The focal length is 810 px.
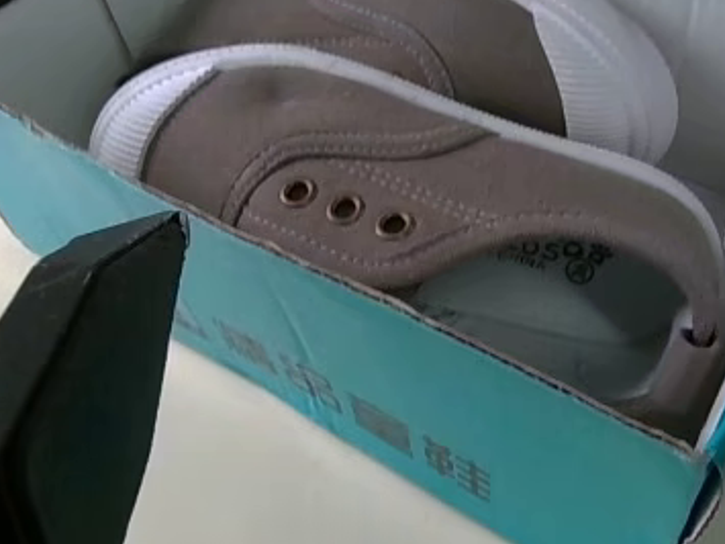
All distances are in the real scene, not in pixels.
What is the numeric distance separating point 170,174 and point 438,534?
0.350 ft

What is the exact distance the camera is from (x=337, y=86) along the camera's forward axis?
0.639 feet

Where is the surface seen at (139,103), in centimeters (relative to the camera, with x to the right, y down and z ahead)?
(-5.8, -4.4, 20.9)

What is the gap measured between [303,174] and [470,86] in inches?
2.18

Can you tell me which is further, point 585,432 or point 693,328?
point 693,328

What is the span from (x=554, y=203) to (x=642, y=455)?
0.068 meters

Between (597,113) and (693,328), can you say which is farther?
(597,113)

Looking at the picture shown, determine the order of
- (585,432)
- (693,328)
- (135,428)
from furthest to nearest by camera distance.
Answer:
(693,328), (585,432), (135,428)

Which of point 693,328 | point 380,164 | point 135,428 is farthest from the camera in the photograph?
point 380,164

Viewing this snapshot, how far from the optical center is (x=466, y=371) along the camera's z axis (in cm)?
12.7

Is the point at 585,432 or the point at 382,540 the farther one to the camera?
the point at 382,540

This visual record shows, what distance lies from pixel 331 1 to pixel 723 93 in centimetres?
11.1

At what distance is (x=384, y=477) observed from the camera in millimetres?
203

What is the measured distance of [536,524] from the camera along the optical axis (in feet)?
0.541

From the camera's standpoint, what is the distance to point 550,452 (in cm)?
13.2

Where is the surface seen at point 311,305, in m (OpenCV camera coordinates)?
(-0.009, 0.006, 0.145)

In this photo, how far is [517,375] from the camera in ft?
0.386

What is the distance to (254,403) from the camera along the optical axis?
0.220 metres

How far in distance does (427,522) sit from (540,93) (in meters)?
0.109

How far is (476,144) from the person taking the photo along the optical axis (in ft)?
0.592

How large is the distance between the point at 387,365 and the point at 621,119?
0.311ft

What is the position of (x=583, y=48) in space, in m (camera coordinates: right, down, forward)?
(0.055, -0.055, 0.194)

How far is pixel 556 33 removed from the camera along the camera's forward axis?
0.643ft
